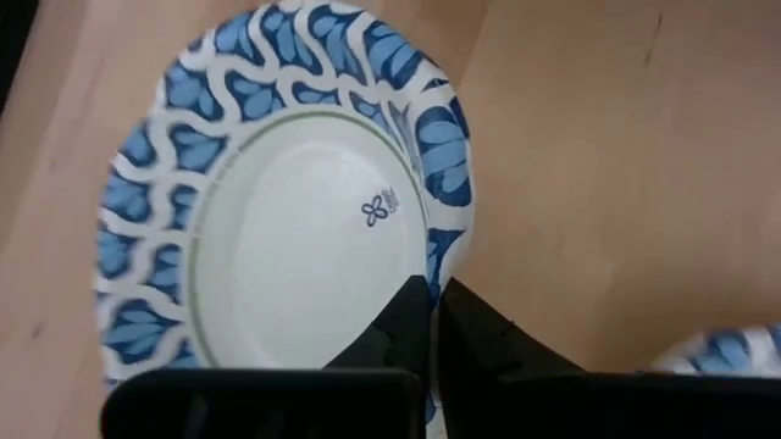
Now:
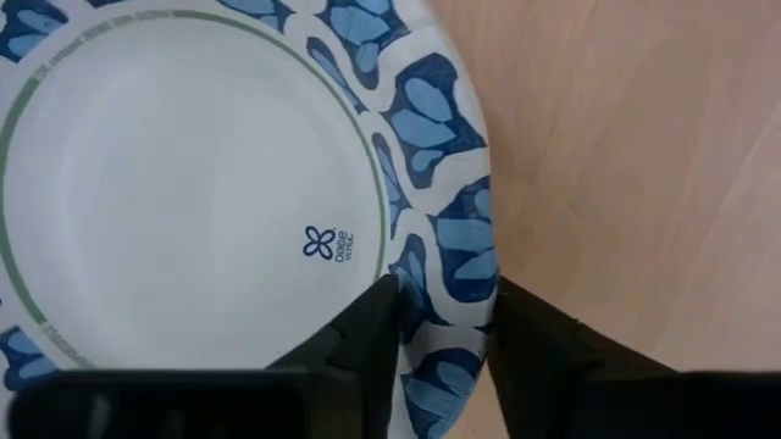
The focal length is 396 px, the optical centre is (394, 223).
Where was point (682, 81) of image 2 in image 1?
out of view
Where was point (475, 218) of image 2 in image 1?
moved
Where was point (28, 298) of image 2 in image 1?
out of view
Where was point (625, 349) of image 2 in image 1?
on the gripper
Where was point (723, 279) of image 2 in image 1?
out of view
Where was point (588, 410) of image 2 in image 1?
on the gripper
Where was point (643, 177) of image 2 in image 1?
out of view
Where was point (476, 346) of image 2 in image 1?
moved
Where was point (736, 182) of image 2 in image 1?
out of view
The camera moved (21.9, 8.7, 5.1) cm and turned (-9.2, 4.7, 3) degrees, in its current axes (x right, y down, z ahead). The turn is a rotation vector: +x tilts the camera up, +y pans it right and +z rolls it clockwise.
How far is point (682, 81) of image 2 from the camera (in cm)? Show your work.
Match in image 1: out of view, so can't triangulate
Depth ≈ 11.2 cm
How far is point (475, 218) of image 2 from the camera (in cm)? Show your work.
Match in image 1: it moved, so can't triangulate
Depth ≈ 7.7 cm
